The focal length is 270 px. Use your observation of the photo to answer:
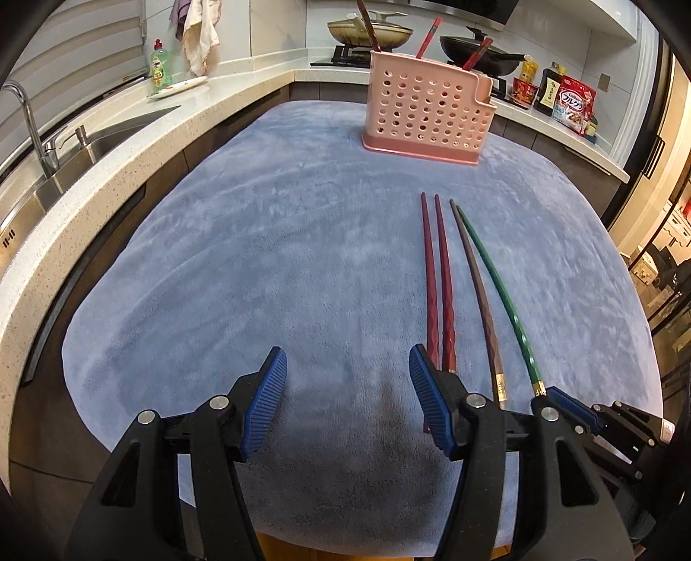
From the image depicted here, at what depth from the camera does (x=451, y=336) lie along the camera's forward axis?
6.93 inches

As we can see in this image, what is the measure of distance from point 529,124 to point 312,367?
91.3cm

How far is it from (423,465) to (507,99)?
1030mm

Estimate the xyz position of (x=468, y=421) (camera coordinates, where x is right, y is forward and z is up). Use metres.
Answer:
(0.037, 0.067, -0.043)

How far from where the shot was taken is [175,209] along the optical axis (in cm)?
24.3

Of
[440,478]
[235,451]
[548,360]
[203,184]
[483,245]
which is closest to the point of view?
[235,451]

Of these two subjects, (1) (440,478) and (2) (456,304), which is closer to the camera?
(1) (440,478)

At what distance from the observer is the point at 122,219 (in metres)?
0.232

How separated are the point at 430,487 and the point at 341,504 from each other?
0.172 feet

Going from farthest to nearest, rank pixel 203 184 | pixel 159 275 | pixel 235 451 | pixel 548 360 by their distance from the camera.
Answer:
pixel 203 184, pixel 159 275, pixel 548 360, pixel 235 451

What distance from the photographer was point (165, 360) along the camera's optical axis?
14.9 cm

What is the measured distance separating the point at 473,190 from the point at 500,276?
144 mm

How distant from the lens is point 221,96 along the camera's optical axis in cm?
38.5

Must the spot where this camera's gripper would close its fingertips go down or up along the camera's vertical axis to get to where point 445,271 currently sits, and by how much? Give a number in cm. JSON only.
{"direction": "up", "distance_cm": 4.2}

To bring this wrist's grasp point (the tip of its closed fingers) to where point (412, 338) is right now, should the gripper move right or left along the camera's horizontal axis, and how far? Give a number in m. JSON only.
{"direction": "right", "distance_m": 0.046}

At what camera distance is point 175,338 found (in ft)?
0.527

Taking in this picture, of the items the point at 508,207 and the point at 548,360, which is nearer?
the point at 548,360

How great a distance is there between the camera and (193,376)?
0.147 meters

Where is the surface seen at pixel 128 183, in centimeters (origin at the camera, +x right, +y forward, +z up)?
(-26.6, 22.7, 11.9)

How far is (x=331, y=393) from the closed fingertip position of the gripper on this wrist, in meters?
0.040

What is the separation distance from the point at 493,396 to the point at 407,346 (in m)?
0.074

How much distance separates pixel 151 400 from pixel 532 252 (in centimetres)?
37.6

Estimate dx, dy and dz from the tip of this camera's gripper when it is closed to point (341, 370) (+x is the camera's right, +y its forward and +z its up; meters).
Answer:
(-0.003, 0.029, -0.022)

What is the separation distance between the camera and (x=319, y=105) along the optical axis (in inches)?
19.04

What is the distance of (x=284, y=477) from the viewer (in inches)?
4.59

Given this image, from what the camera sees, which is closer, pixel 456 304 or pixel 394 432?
pixel 394 432

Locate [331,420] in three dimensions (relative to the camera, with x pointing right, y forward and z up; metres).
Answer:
(-0.009, 0.140, -0.082)
